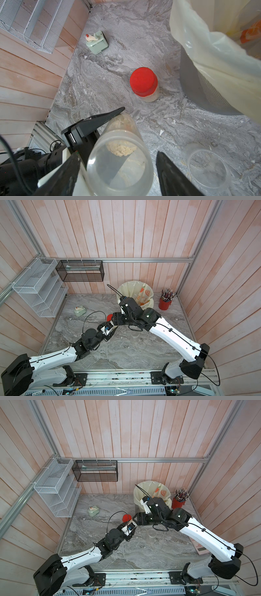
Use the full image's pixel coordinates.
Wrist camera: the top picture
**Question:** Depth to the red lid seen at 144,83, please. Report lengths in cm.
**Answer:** 28.0 centimeters

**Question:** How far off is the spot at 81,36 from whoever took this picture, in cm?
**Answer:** 59.0 centimeters

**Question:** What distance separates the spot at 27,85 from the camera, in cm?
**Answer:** 49.3 centimeters

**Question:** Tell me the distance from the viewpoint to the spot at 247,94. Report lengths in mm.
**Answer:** 121 millimeters

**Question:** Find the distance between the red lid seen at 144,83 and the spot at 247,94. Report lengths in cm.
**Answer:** 18.2 centimeters

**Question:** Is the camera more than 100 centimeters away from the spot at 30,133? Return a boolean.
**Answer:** false

